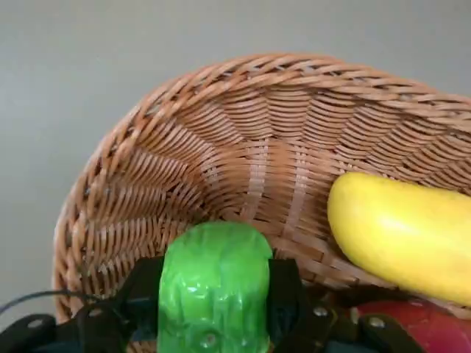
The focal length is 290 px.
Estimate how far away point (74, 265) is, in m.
0.15
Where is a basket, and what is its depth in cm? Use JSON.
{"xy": [246, 139], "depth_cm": 19.7}
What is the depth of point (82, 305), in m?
0.15
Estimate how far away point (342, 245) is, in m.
0.17
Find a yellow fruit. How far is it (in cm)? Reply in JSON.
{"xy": [401, 231], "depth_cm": 15.2}
